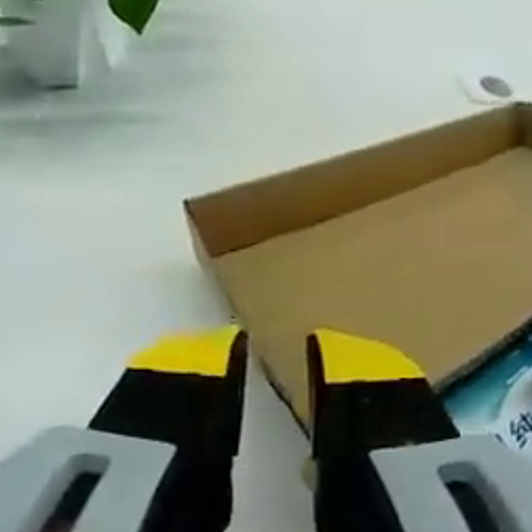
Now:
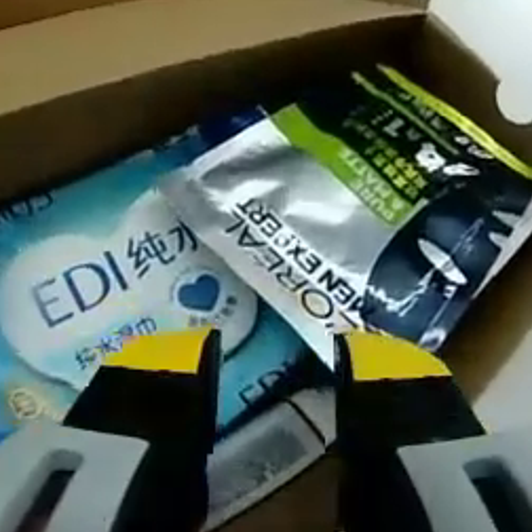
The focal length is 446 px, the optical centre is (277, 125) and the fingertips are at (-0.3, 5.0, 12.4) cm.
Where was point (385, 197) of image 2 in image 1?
out of view
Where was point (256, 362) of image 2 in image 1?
out of view
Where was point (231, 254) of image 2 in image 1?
out of view
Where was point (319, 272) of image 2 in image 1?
out of view
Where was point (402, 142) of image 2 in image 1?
out of view
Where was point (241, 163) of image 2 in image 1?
out of view
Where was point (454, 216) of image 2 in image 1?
out of view
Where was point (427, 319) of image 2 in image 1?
out of view
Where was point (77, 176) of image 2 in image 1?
[463, 380]
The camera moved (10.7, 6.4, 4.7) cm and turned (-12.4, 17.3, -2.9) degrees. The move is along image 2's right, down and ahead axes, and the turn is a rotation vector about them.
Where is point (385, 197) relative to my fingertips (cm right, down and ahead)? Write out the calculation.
In image 1: out of view, so can't triangulate
Depth by eye ~ 18.2 cm
Right of the camera = (x - centre x) * depth / focal length = (385 - 277) * 18.2 / 446 = 4.4 cm
Down from the camera = (y - centre y) * depth / focal length = (197 - 125) * 18.2 / 446 = 2.9 cm
Offset = (right, down, depth) - fingertips = (4.4, 2.9, 18.2) - (-0.3, 5.0, 12.4) = (4.7, -2.1, 5.8) cm
Between the fingers? no
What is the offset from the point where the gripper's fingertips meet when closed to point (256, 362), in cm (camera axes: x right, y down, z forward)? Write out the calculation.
In image 1: out of view, so can't triangulate
Depth by eye ~ 14.9 cm
Right of the camera ~ -0.8 cm
Down from the camera ~ 8.8 cm
Offset = (right, down, depth) - fingertips = (-0.8, 8.8, 14.9) - (-0.3, 5.0, 12.4) = (-0.5, 3.8, 2.5) cm
Between the fingers? no
